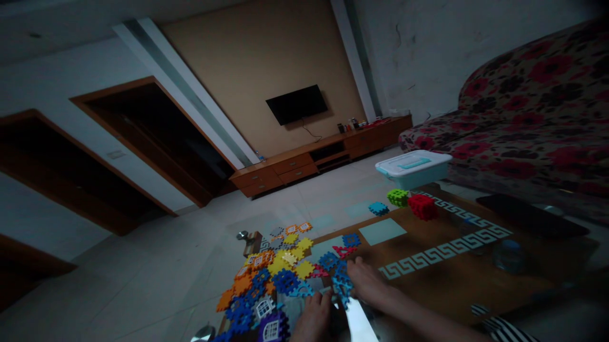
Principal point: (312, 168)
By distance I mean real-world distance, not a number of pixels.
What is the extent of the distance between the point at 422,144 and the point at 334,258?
3.675 ft

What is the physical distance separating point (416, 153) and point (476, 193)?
0.663m

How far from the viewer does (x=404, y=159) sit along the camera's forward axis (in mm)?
694

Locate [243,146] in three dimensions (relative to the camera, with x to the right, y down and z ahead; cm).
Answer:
(-94.7, -39.9, 207.4)

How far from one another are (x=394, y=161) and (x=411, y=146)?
641 millimetres

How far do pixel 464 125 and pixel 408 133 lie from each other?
367 mm

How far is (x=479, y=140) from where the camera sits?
89.5 centimetres

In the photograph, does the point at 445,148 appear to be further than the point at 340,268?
Yes

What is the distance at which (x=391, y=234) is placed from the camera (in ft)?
1.553

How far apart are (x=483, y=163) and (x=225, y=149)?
8.005 ft

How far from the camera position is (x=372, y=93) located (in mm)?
2266

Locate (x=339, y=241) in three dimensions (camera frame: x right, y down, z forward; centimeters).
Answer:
(9.2, 32.1, 50.0)

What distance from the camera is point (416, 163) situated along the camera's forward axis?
0.617 m

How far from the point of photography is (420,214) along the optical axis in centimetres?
46.5

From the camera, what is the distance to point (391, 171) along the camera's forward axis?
62.3 cm

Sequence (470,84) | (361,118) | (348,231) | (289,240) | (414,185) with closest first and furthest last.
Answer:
(289,240), (414,185), (348,231), (470,84), (361,118)

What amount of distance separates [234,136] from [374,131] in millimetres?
1858

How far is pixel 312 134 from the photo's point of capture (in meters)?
2.236

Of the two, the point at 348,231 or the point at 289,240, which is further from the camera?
the point at 348,231

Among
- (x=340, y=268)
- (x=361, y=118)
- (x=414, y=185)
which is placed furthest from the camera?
(x=361, y=118)

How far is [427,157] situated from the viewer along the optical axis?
2.129 ft

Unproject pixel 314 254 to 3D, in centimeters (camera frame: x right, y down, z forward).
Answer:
(0.9, 36.3, 47.7)

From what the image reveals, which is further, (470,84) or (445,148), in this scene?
(470,84)
